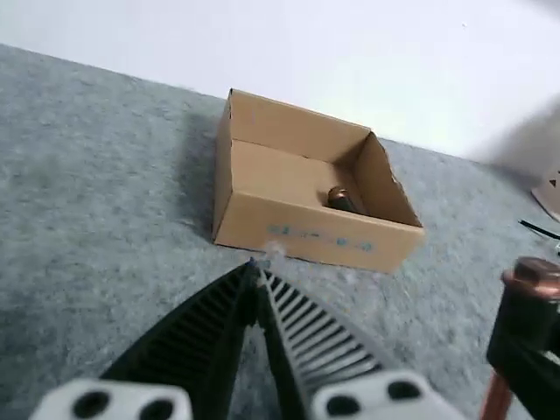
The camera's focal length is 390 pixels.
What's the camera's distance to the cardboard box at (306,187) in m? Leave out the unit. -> 0.37
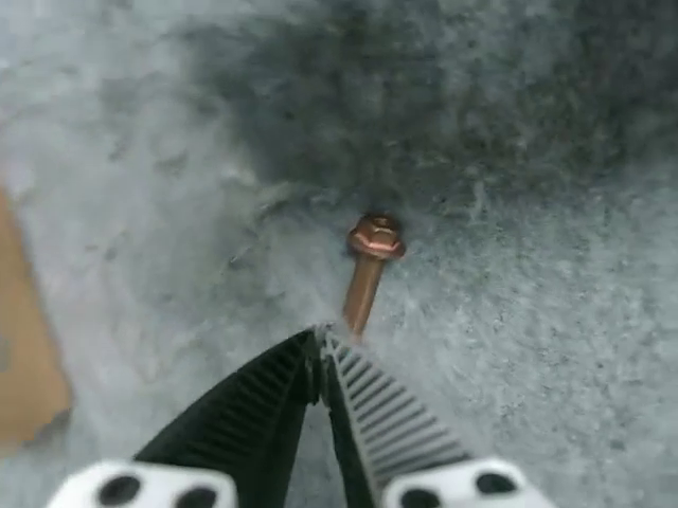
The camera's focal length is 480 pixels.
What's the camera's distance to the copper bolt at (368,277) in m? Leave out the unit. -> 0.18
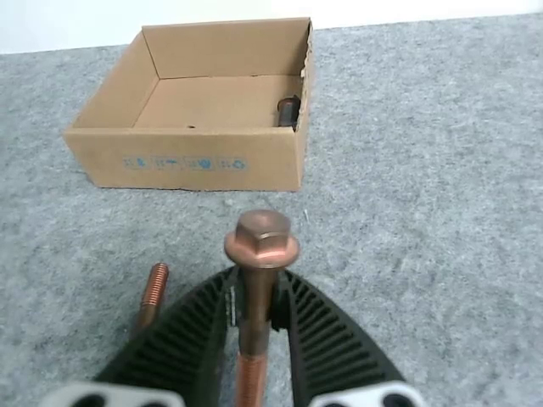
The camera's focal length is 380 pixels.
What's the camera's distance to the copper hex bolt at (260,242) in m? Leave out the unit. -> 0.11
